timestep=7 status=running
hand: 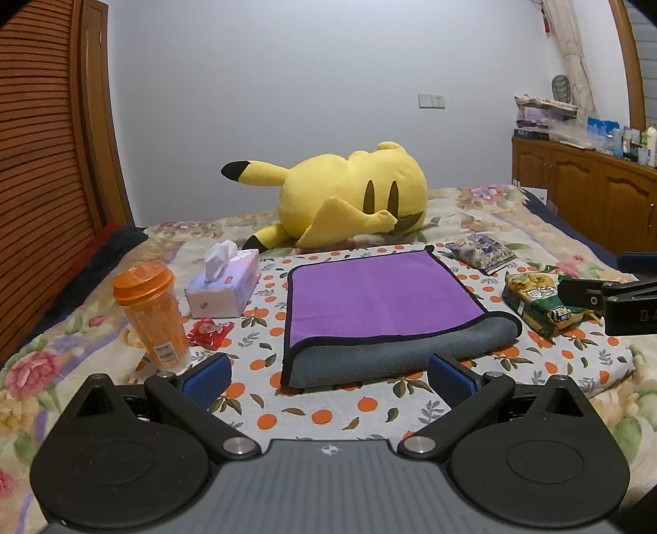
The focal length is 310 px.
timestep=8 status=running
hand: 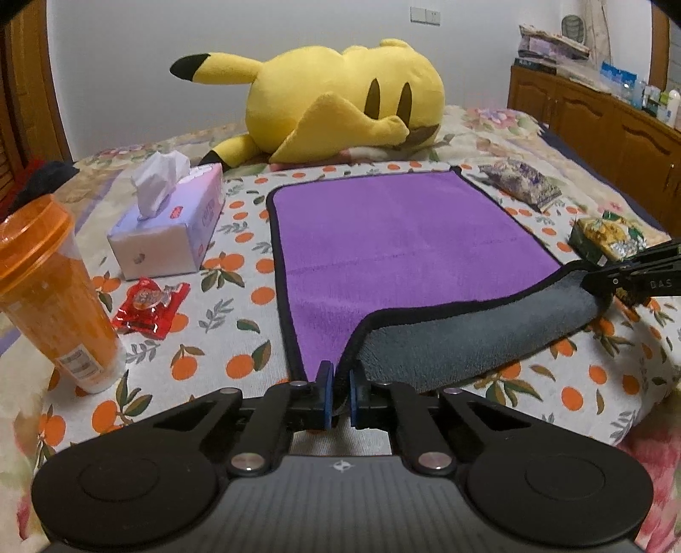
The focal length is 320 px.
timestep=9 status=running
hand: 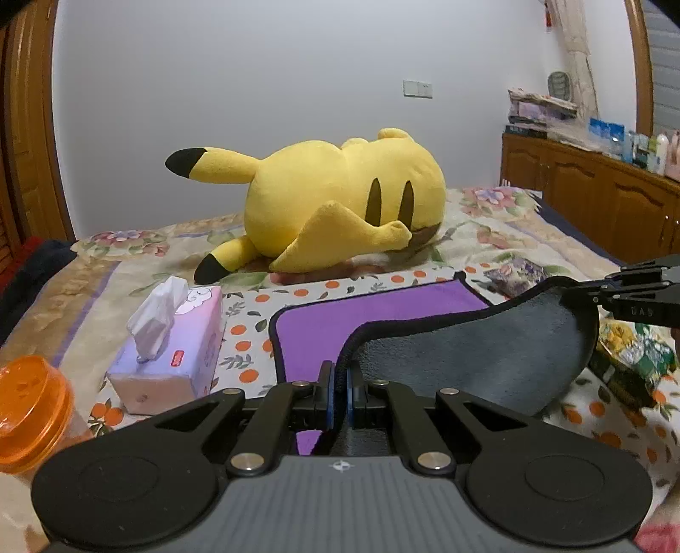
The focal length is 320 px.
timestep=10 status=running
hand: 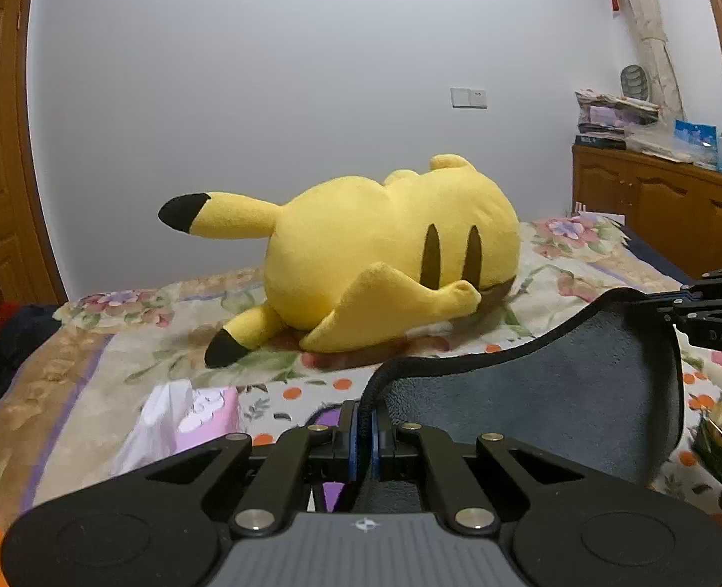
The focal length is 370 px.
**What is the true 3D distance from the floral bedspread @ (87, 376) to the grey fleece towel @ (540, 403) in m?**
0.58 m

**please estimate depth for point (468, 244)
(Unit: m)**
0.49 m

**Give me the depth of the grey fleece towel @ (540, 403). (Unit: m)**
0.19 m

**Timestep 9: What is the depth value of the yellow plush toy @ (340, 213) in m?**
0.44 m

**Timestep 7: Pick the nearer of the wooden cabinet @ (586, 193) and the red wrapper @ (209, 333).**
the red wrapper

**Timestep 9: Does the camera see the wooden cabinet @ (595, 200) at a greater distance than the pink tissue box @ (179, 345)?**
yes

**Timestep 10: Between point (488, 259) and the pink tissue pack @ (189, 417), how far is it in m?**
0.42 m

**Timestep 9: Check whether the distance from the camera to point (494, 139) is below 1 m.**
no

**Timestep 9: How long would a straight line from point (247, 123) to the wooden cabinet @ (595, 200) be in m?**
1.68 m

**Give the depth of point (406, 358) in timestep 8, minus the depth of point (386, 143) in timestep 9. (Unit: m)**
-0.38 m

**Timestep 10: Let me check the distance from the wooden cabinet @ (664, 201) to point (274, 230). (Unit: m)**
1.47 m

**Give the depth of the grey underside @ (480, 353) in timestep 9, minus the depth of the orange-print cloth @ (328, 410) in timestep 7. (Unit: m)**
-0.10 m

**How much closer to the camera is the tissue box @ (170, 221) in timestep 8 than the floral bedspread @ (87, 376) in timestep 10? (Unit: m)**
0.20 m

